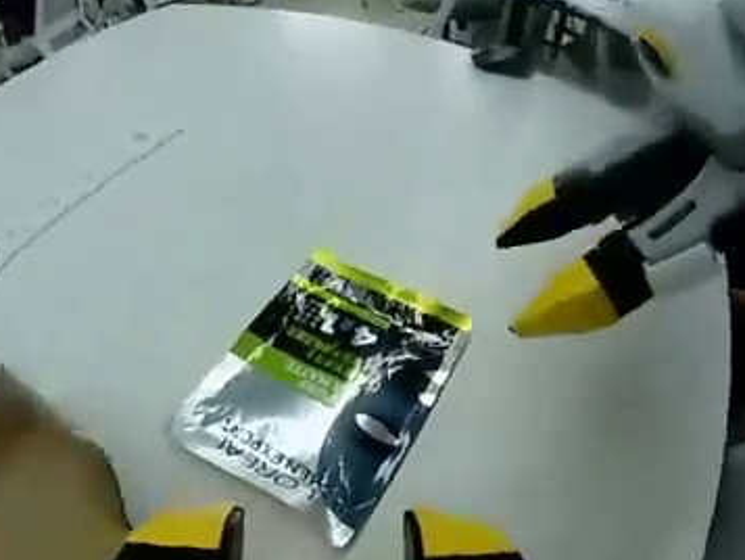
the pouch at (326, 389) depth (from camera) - 24.2 centimetres
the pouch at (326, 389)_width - 12.1 centimetres
